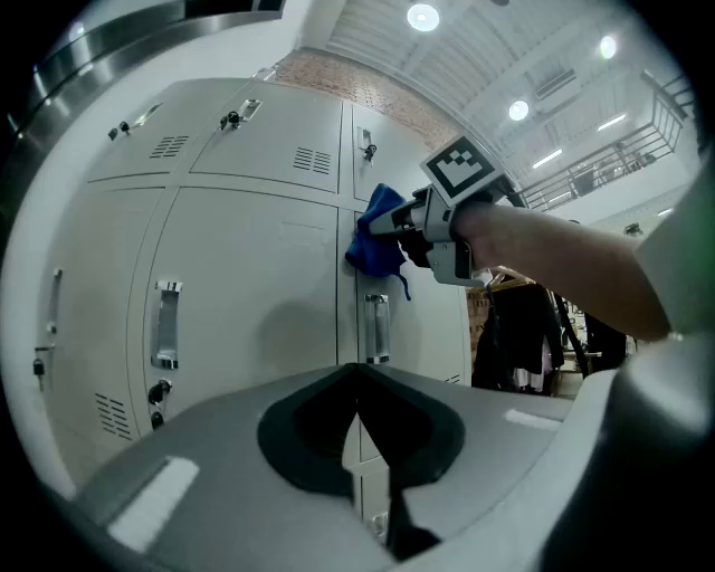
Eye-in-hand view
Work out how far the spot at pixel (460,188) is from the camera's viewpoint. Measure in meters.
0.133 meters or so.

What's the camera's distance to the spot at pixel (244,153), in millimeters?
218 millimeters or so.

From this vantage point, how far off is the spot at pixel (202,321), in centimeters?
It's roughly 15.8 centimeters from the lens.

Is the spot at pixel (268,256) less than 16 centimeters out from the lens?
No

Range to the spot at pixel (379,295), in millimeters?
Its depth is about 265 millimeters.

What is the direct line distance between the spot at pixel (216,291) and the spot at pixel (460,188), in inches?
Looks like 11.5 inches.

